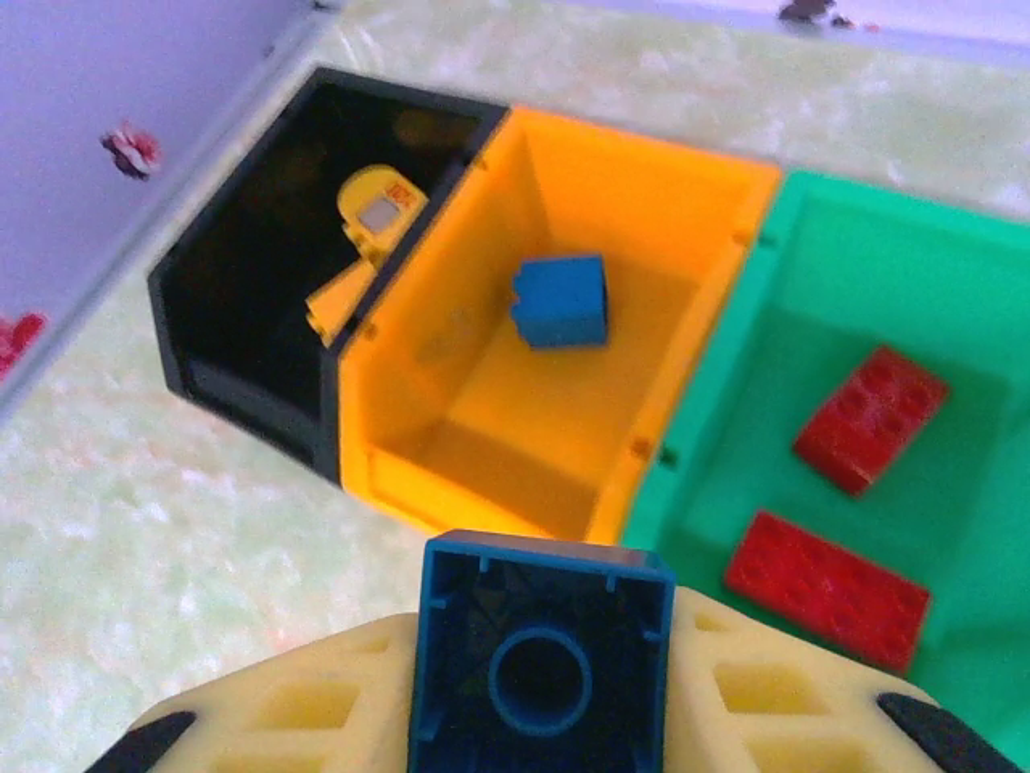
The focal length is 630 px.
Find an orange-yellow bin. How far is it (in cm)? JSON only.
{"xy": [473, 430], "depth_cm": 30.1}
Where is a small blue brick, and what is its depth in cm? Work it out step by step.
Location: (541, 661)
Edges: (418, 650), (665, 668)
Size in pixels = √((665 - 418)² + (668 - 650)²) = 248 px
True size ≈ 2.9 cm
Depth = focal length · true size / size in pixels = 630 · 2.9 / 248 = 7.4 cm
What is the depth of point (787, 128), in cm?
33.8
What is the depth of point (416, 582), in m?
0.280
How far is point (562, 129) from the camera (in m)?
0.267
